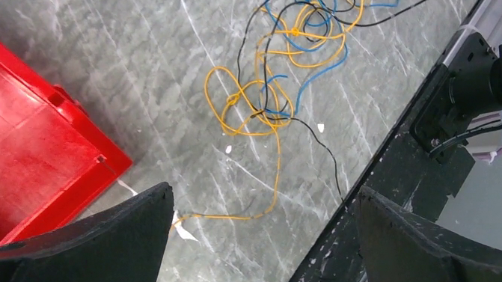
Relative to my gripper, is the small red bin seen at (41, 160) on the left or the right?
Left
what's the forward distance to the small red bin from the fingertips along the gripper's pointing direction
73 mm
